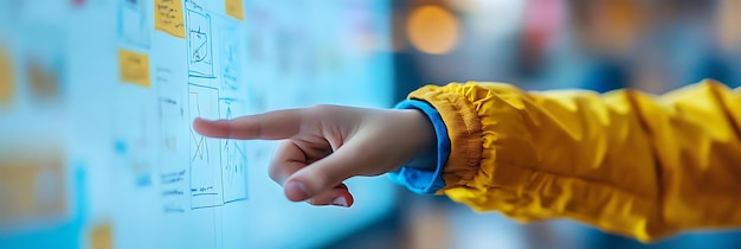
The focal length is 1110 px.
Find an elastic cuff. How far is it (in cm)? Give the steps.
Pixel: (443, 152)
Edge pixels: (421, 193), (429, 103)
Apparent size = sqrt((429 - 421)^2 + (193 - 103)^2) = 90 px
Actual size ≈ 6.3 cm
Distance from the camera = focal length * actual size / apparent size = 1110 * 6.3 / 90 = 77.7 cm
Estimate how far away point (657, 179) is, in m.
0.918
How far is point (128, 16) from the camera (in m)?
0.651
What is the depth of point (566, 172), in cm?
83.7
